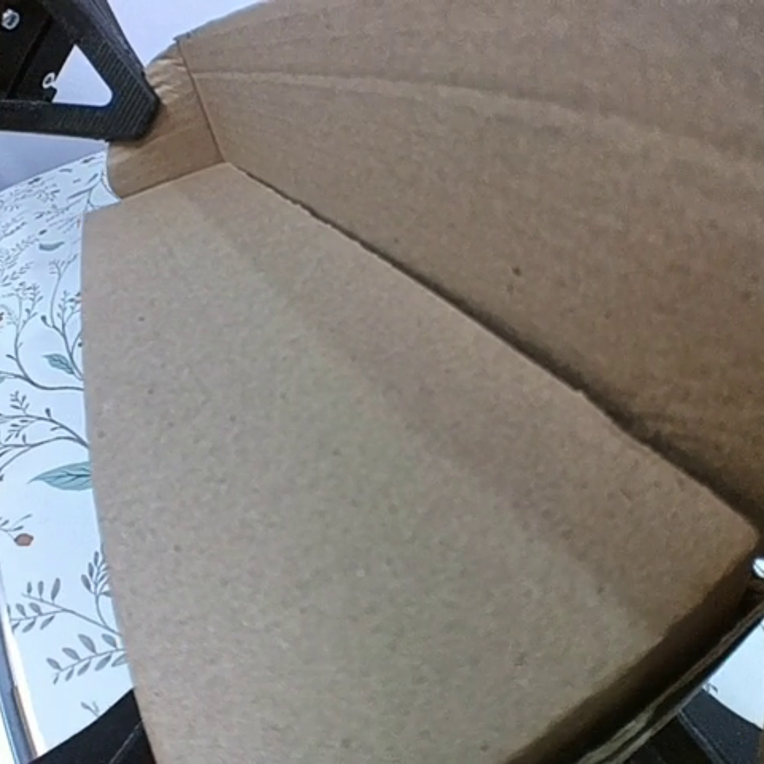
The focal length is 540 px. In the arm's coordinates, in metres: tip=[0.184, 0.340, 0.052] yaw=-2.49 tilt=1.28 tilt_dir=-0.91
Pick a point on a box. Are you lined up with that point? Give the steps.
Box: at (465, 454)
Spot straight below the gripper: (408, 658)
Offset right in the image: about 0.008 m
Offset up in the image: about 0.005 m
Image right, in the arm's axes = (cos(yaw), sin(yaw)) = (cos(-2.49), sin(-2.49)) = (-0.795, -0.606)
Image up, in the arm's axes = (-sin(yaw), cos(yaw)) = (0.606, -0.795)
Move = offset right * image right + offset up * image up = 0.008 * (-0.795, -0.606) + 0.005 * (0.606, -0.795) = (-0.003, -0.009) m
Goal = tip + move = (0.184, 0.340) + (-0.003, -0.009) = (0.181, 0.331) m
Distance to move = sqrt((-0.003)^2 + (-0.009)^2) = 0.009 m
Lined up (within 0.02 m)? 0.009 < 0.02, so yes
